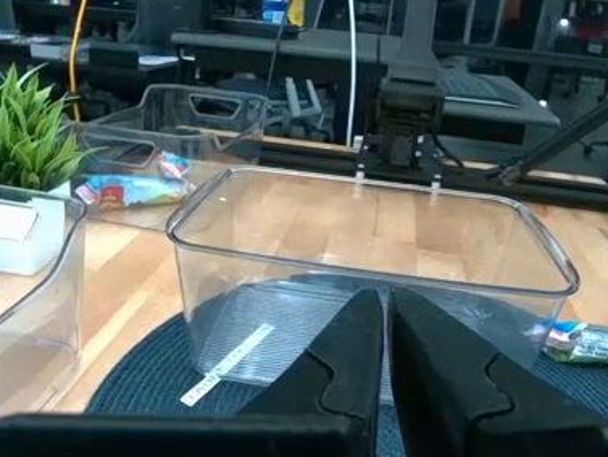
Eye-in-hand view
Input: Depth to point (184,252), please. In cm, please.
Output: About 29.6 cm
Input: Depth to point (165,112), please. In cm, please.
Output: About 73.5 cm
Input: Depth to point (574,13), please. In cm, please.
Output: About 249.9 cm
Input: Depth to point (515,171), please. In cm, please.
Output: About 72.9 cm
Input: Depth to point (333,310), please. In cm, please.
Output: About 30.0 cm
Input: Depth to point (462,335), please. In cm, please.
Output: About 8.0 cm
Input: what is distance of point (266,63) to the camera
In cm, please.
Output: About 105.3 cm
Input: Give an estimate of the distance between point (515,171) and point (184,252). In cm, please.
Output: About 57.5 cm
